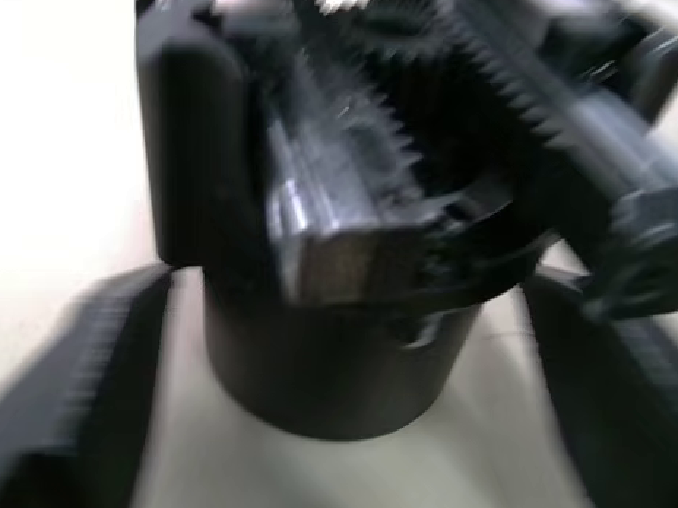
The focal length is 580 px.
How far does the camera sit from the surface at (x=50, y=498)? The camera is 5.4 centimeters from the surface at (x=50, y=498).
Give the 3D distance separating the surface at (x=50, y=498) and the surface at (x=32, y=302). The distance is about 6.4 centimeters.
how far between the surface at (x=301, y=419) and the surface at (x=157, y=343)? My estimate is 2.8 centimeters.
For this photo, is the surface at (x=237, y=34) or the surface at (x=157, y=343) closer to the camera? Looks like the surface at (x=237, y=34).
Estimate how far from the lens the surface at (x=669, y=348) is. Close to 6.7 centimeters.
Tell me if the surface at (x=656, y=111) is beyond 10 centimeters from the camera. No
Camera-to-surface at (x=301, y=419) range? Approximately 9.3 centimeters.
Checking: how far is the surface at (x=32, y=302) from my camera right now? 10.8 centimeters.
